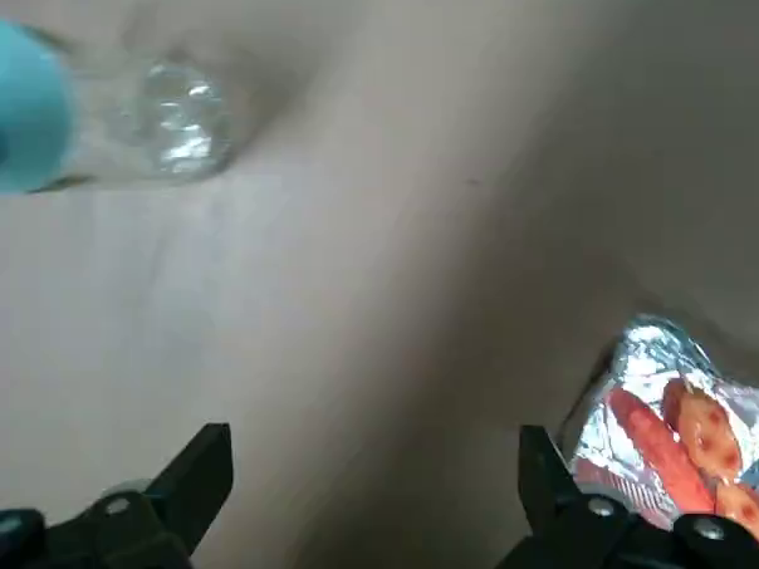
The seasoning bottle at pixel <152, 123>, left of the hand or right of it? left
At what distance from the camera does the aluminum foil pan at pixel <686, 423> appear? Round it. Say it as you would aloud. fifteen inches
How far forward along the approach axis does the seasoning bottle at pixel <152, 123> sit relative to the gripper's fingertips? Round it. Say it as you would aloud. eight inches
